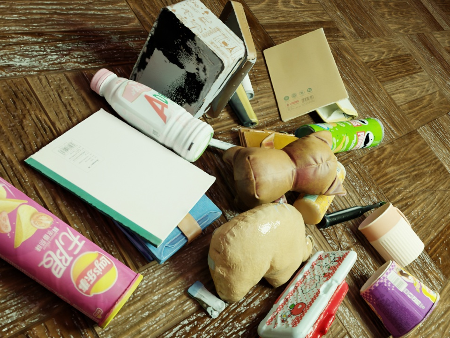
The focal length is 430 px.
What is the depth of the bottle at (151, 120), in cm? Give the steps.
Edges: (93, 76), (206, 147)
True span ≈ 21.0 cm
Apparent span = √((206 − 93)² + (147 − 76)²) = 133 px
Depth = focal length × true span ÷ apparent span = 430 × 21.0 ÷ 133 = 67.9 cm
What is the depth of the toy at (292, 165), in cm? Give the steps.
Edges: (233, 180), (337, 161)
True span ≈ 17.9 cm
Apparent span = √((337 − 233)² + (180 − 161)²) = 106 px
Depth = focal length × true span ÷ apparent span = 430 × 17.9 ÷ 106 = 72.6 cm
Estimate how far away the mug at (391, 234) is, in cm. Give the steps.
Edges: (372, 212), (413, 260)
True span ≈ 12.6 cm
Apparent span = √((413 − 372)² + (260 − 212)²) = 63 px
Depth = focal length × true span ÷ apparent span = 430 × 12.6 ÷ 63 = 86.0 cm
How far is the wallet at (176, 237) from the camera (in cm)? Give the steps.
Edges: (138, 250), (206, 195)
True span ≈ 12.6 cm
Apparent span = √((206 − 138)² + (250 − 195)²) = 87 px
Depth = focal length × true span ÷ apparent span = 430 × 12.6 ÷ 87 = 62.3 cm
